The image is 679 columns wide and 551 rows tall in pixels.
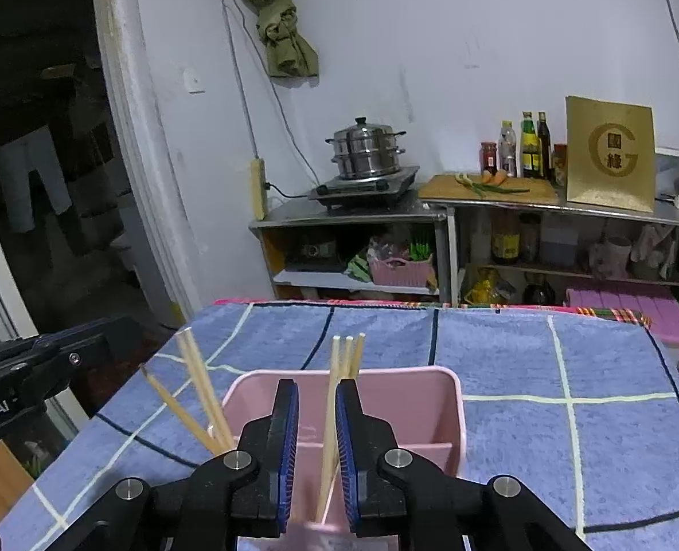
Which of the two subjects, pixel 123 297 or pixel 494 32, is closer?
pixel 494 32

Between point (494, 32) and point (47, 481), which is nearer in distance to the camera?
point (47, 481)

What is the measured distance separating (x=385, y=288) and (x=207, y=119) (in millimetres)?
877

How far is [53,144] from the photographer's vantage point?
1794mm

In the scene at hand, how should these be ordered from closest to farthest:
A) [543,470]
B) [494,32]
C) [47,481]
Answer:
1. [543,470]
2. [47,481]
3. [494,32]

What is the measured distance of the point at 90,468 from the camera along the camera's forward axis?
30.6cm

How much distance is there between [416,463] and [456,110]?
4.829ft

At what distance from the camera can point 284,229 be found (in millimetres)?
1439

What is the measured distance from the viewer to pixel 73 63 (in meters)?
1.84

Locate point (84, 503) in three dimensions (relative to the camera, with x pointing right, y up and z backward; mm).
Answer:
(-284, -253, -255)

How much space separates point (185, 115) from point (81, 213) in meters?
2.23

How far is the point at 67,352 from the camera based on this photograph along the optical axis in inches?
4.22

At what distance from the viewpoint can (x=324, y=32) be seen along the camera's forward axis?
1.32 metres

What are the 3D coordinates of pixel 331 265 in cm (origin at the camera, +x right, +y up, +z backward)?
(-3.0, 4.0, -139.3)

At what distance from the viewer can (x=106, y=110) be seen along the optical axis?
207.3 cm

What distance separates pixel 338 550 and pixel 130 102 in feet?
4.11

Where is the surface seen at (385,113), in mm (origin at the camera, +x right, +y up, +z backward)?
(205, 704, -1407)

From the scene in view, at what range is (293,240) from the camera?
148.3 cm

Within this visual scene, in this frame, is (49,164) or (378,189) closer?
(378,189)

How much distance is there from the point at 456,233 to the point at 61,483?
1.14 meters

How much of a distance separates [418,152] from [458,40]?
0.53m

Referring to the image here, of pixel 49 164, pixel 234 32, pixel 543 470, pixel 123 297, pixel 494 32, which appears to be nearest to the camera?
pixel 543 470

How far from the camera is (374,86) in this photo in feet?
4.50
